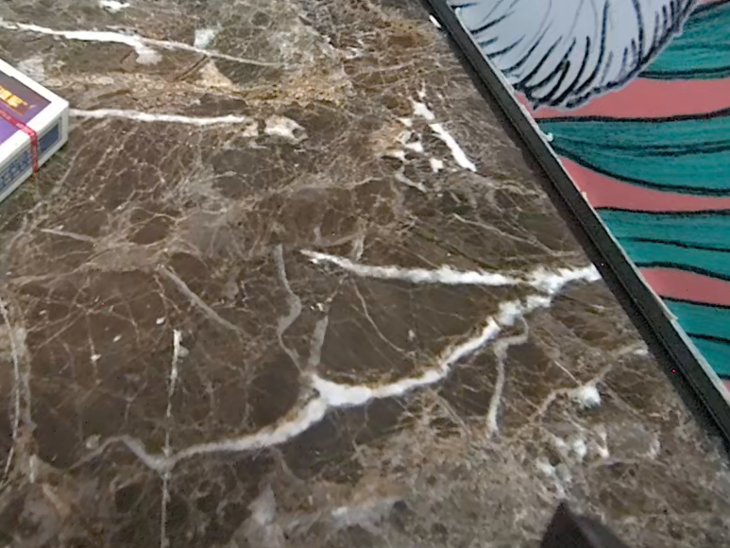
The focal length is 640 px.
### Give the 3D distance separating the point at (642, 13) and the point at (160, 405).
~11.9 in.

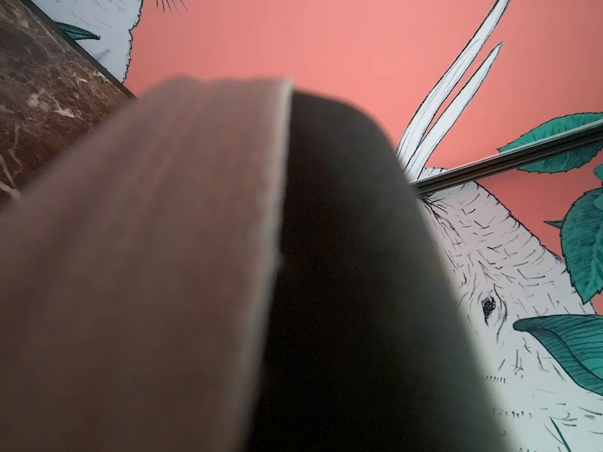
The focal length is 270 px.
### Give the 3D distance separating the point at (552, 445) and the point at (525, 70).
~26.0 in.

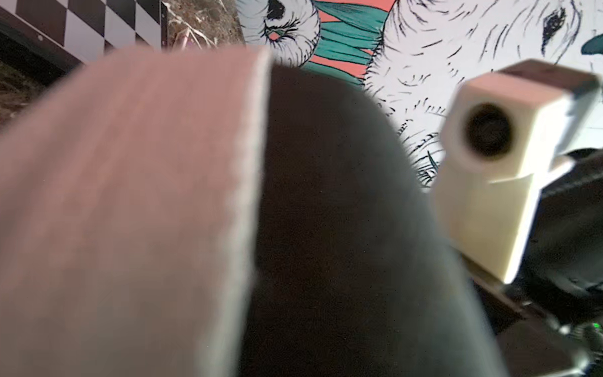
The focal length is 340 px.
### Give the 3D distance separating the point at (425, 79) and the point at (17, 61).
~23.8 in.

